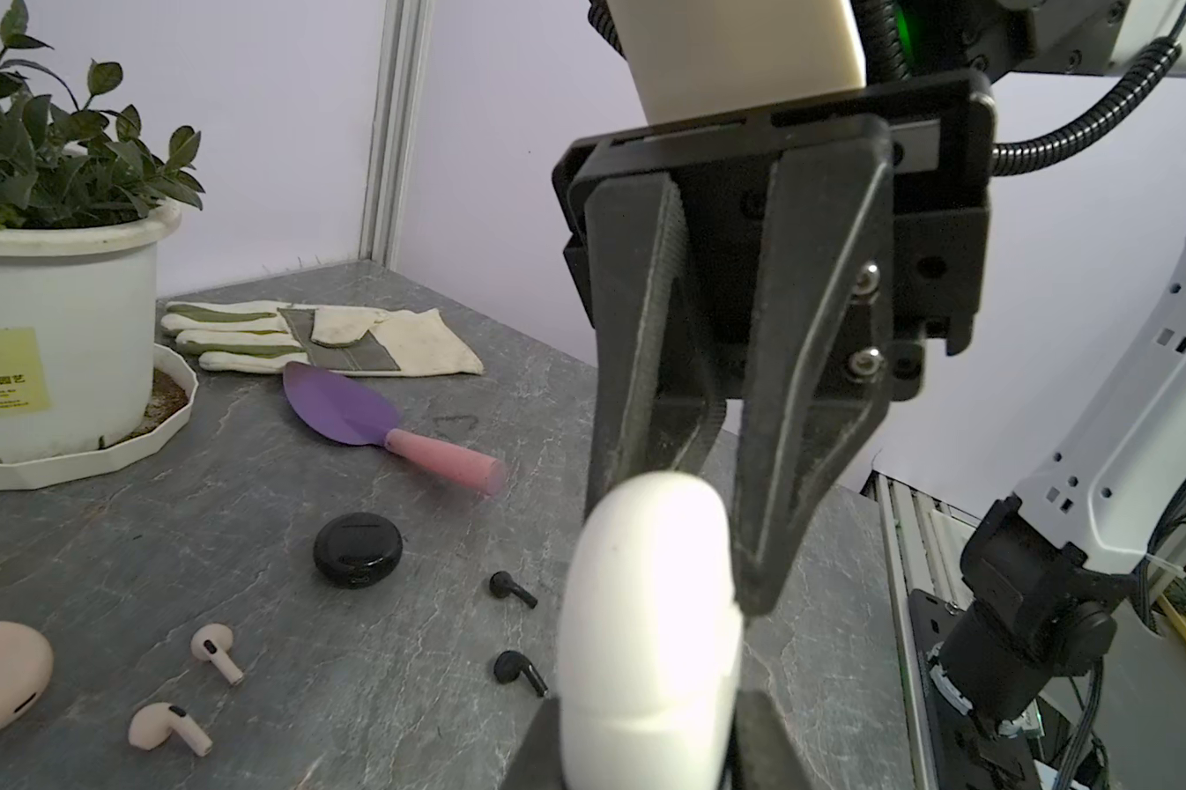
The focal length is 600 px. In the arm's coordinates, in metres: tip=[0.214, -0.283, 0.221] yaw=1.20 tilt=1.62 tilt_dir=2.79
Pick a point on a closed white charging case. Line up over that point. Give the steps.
Closed white charging case: at (644, 651)
Going straight down, the gripper lands at: (636, 737)
Offset right in the picture ~ -0.008 m
Offset up in the picture ~ -0.014 m (as if seen from straight overhead; perspective puts the point's pixel above the landing spot)
Picture right, in the arm's axes = (cos(yaw), sin(yaw)) = (cos(1.20), sin(1.20)) = (0.362, 0.932)
Picture up, in the arm's axes = (-sin(yaw), cos(yaw)) = (-0.932, 0.362)
Move = offset right * picture right + offset up * picture up = -0.008 * (0.362, 0.932) + (-0.014) * (-0.932, 0.362) = (0.010, -0.013) m
Goal = tip + move = (0.214, -0.283) + (0.010, -0.013) = (0.224, -0.296) m
Distance to move = sqrt(0.010**2 + (-0.013)**2) = 0.016 m
Lined up before moving (within 0.02 m)? 0.016 < 0.02, so yes
